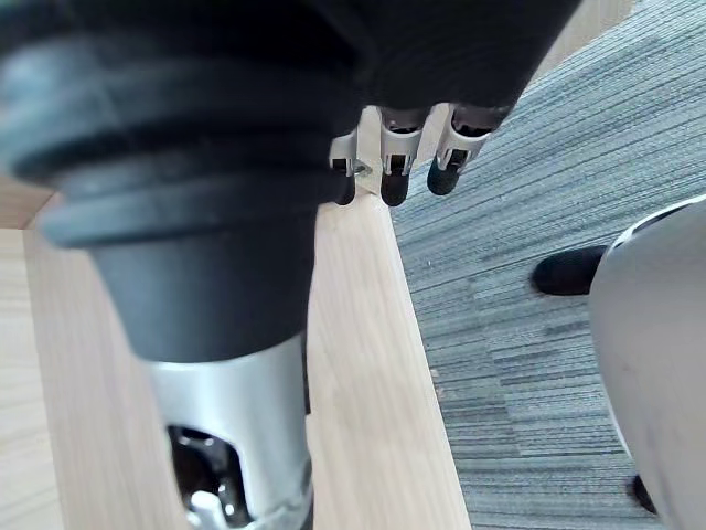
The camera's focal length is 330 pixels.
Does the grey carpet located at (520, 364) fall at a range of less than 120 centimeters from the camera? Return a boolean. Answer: True
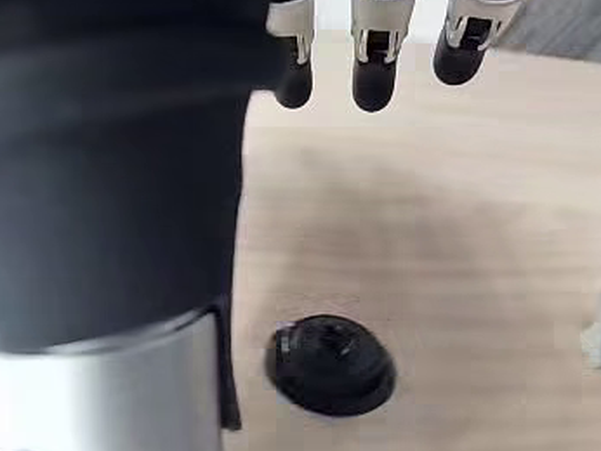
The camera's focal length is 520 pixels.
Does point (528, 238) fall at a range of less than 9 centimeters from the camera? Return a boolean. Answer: False
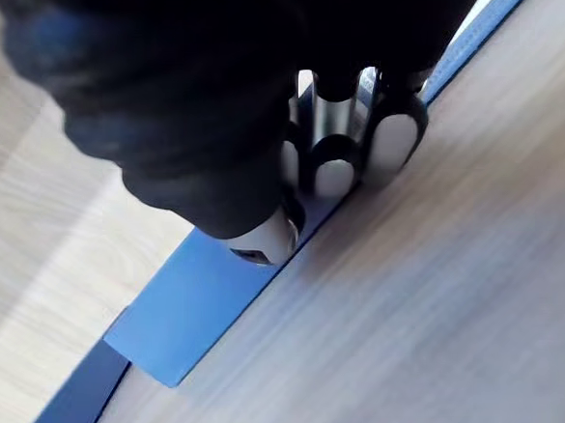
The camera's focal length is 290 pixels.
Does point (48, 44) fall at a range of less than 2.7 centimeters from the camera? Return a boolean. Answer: False
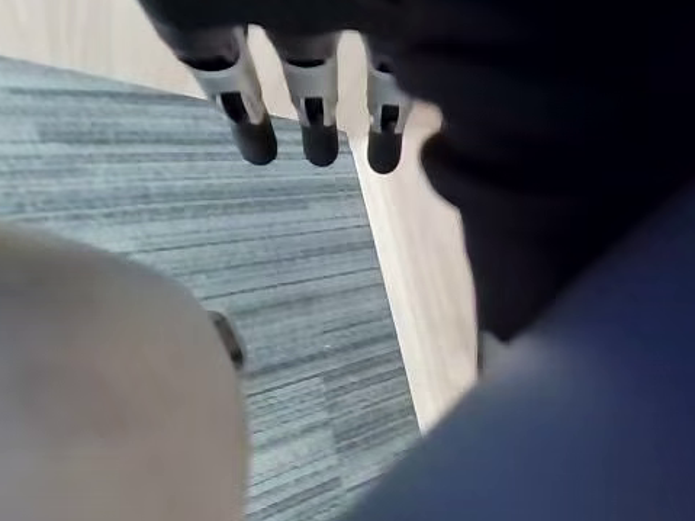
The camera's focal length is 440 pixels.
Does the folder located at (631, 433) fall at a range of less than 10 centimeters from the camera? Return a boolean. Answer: True
